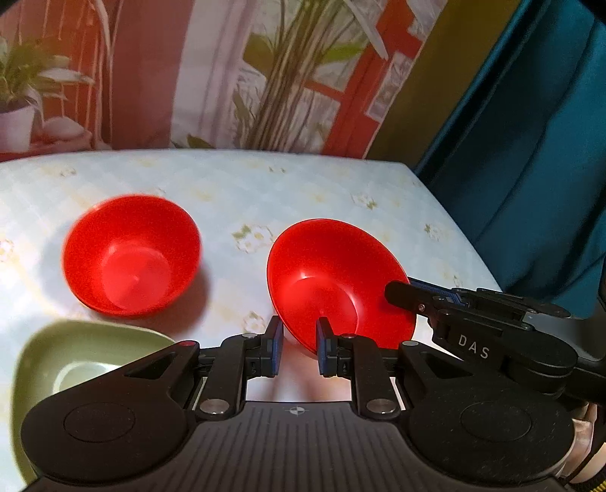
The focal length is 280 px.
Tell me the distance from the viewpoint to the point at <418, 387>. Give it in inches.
The depth is 2.7 in.
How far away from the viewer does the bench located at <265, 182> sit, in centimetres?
That's 38.7 cm.
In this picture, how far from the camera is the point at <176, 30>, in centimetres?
Roughly 28.2 cm from the viewpoint.
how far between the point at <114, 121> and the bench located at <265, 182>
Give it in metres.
0.293 m
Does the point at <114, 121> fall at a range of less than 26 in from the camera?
yep
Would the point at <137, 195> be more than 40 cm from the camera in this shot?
nope
